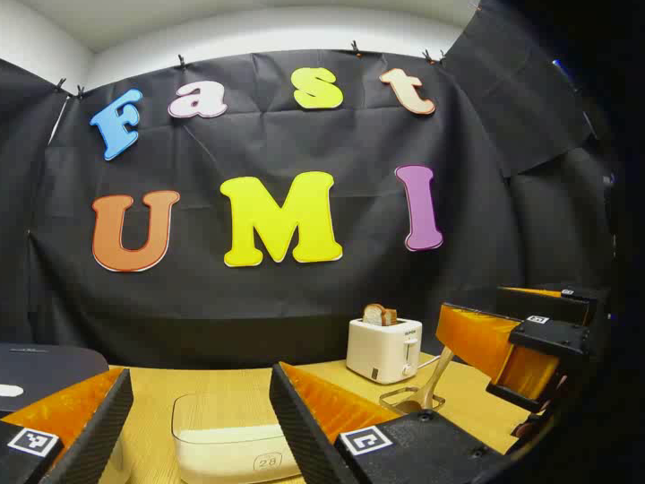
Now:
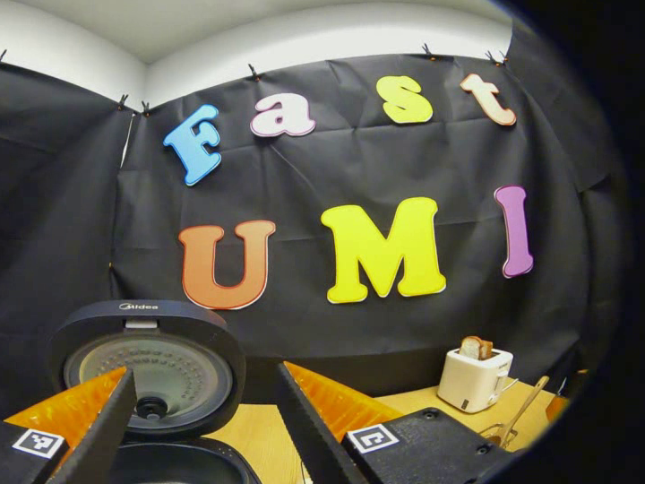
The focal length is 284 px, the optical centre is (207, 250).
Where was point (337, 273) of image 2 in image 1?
[233, 239]
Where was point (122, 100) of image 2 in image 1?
[59, 84]
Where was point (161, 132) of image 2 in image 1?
[89, 113]
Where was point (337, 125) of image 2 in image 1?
[247, 108]
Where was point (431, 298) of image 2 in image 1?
[328, 265]
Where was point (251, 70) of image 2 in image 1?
[180, 60]
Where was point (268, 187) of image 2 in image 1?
[176, 162]
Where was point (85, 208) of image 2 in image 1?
[11, 178]
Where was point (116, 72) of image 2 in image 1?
[62, 58]
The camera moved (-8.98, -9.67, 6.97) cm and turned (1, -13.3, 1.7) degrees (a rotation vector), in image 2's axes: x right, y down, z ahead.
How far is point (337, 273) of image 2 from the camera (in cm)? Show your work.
Match in image 1: (233, 239)
Lens distortion: too large to triangulate
Depth by eye ≈ 69.1 cm
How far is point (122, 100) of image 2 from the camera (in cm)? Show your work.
Match in image 1: (59, 84)
Lens distortion: too large to triangulate
Depth by eye ≈ 102.6 cm
